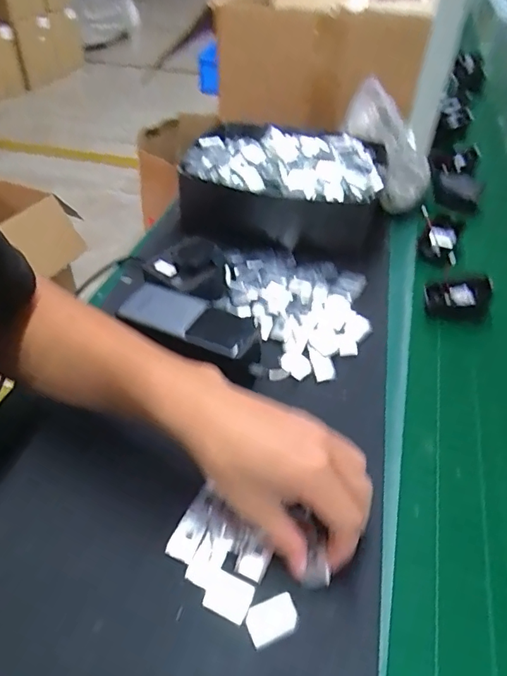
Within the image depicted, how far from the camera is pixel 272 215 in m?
0.610

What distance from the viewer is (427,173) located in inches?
28.17

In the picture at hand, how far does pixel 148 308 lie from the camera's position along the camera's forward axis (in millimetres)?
448

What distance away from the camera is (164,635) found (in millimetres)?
307

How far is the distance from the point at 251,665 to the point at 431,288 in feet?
1.429

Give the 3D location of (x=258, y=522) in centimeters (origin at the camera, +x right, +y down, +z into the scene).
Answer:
(0.3, 11.9, 32.3)

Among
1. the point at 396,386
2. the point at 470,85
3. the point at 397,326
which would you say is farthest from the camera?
the point at 470,85

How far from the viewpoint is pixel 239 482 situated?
30.9 centimetres

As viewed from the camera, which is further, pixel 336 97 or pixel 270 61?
pixel 270 61

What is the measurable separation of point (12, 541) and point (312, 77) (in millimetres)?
804

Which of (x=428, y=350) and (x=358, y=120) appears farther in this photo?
(x=358, y=120)

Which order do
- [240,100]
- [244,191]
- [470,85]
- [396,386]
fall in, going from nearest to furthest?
[396,386]
[244,191]
[240,100]
[470,85]

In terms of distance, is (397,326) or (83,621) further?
(397,326)

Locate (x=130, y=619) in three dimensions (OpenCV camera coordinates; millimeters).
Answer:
(-77, 177, 313)

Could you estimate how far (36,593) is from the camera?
1.042 feet

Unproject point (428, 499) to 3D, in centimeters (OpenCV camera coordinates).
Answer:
(13.5, 12.5, 38.5)

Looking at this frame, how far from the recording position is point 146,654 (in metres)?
0.301

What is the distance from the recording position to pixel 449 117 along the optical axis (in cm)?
107.9

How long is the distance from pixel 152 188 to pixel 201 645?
1242mm

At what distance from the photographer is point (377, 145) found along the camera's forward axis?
711 mm

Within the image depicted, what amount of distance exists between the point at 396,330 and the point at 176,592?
32.9cm

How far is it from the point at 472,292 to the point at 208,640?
43.8 cm

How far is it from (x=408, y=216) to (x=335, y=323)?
0.276 meters
